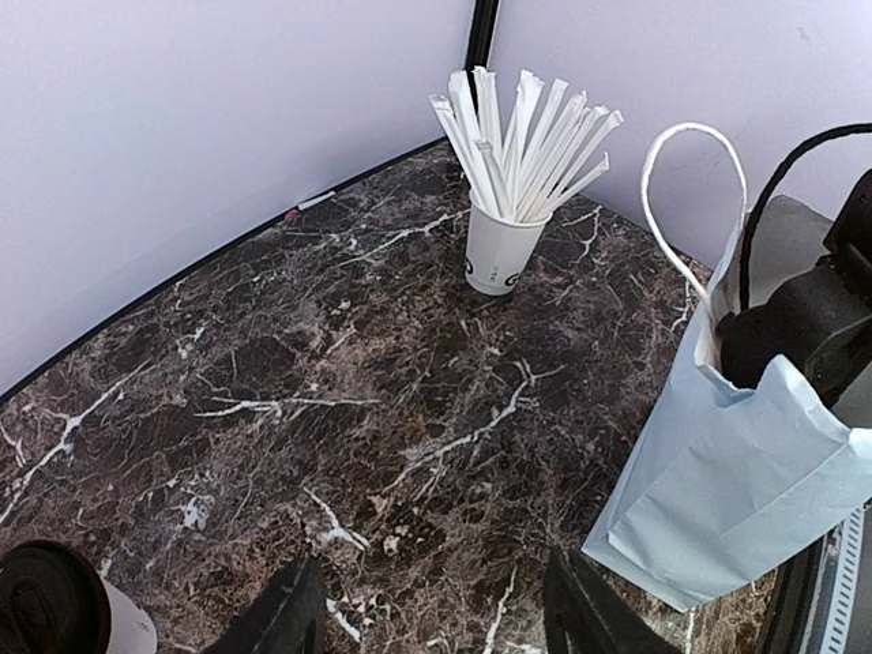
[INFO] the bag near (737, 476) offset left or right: Right: 158 millimetres.
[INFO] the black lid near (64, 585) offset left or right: Left: 194 millimetres.
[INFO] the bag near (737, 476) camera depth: 195 millimetres.
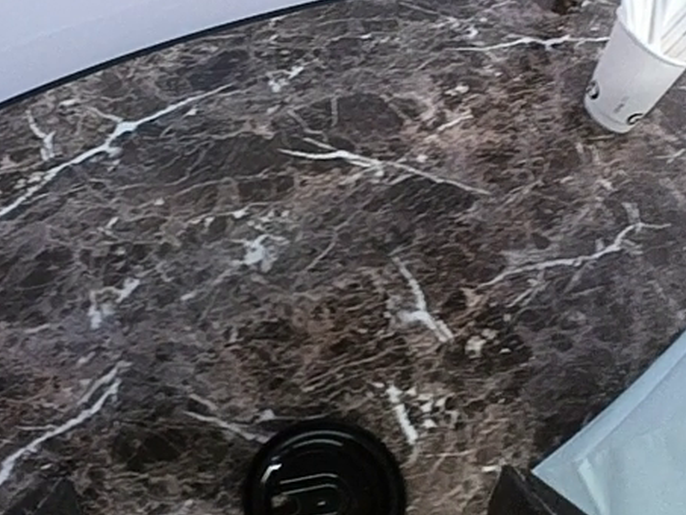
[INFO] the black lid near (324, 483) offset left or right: Right: 24 millimetres.
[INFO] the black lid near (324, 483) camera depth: 267 millimetres.
